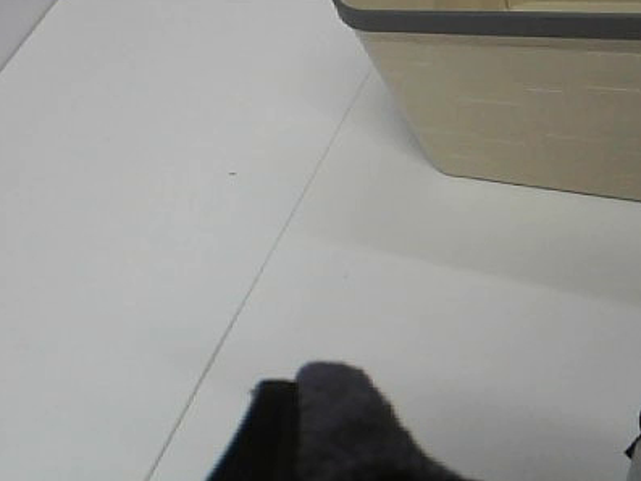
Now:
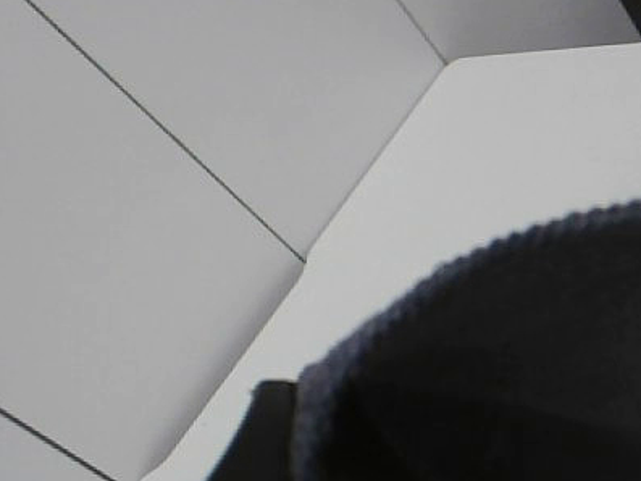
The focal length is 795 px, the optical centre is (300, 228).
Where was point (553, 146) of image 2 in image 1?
[158, 89]
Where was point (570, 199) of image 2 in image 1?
[171, 143]
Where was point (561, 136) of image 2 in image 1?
[165, 79]
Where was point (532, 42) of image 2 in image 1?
out of view
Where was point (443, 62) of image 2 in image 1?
out of view
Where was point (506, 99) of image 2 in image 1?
[117, 38]
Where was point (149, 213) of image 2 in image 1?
out of view
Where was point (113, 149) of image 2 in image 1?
out of view
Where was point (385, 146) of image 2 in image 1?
out of view
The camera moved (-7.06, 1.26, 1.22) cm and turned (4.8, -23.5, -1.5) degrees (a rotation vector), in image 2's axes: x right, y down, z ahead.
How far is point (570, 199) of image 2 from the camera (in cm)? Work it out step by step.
Match in image 1: (171, 143)
Lens distortion: small
Corrected for the turn = (171, 143) rotated by (-4.8, 23.5, 1.5) degrees = (504, 211)
Disparity in x = 504 - 570 = -66 px
Pixels from centre = 504 - 300 = 204 px
Depth = (focal length * move right - pixels from centre * move ahead) / disparity = (795 * (-7.06) - 204 * 1.22) / (-66) = (-5612.7 - 248.88) / (-66) = -5861.58 / (-66) = 88.8 cm
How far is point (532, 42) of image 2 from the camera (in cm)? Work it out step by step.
Match in image 1: out of view, so can't triangulate
Estimated depth ~ 144.5 cm
